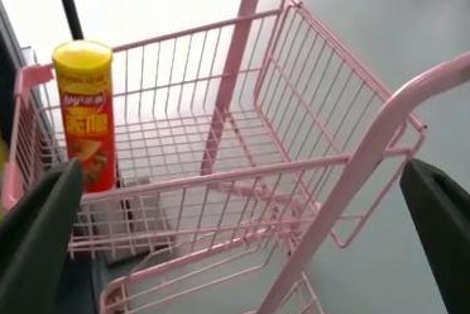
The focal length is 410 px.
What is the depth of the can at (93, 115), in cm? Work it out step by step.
True size ≈ 6.2 cm
Edge pixels: (62, 117), (112, 115)
Size in the image = √((112 - 62)² + (117 - 115)²) = 50 px
Depth = focal length · true size / size in the image = 410 · 6.2 / 50 = 50.8 cm
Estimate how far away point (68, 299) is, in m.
1.018
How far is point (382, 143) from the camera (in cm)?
42.1
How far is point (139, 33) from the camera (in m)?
2.296
